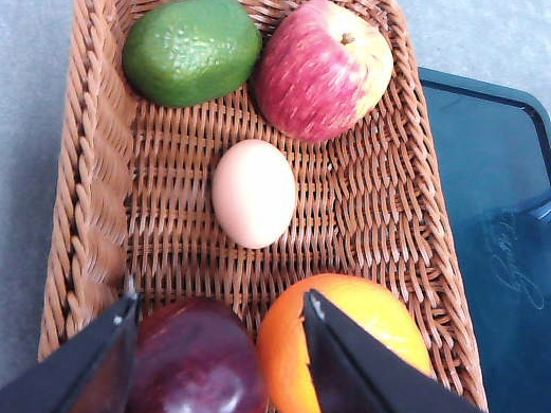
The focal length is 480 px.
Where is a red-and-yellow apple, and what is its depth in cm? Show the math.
Location: (324, 68)
Opposite edges: (285, 133), (358, 15)
Apparent size = sqrt((358 - 285)**2 + (133 - 15)**2) = 139 px
True size ~ 7.7 cm
Depth = focal length * true size / apparent size = 480 * 7.7 / 139 = 26.6 cm
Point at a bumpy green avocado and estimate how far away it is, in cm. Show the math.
Location: (189, 49)
Opposite edges: (123, 71), (257, 28)
Apparent size = sqrt((257 - 123)**2 + (71 - 28)**2) = 141 px
True size ~ 7.6 cm
Depth = focal length * true size / apparent size = 480 * 7.6 / 141 = 25.9 cm
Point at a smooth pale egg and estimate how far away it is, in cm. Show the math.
Location: (254, 194)
Opposite edges: (254, 139), (254, 249)
Apparent size = 249 - 139 = 110 px
True size ~ 5.9 cm
Depth = focal length * true size / apparent size = 480 * 5.9 / 110 = 25.7 cm
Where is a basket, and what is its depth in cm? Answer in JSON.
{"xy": [102, 202], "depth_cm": 20.8}
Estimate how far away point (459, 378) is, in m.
0.230
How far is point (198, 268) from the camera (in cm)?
25.5
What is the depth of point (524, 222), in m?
0.367
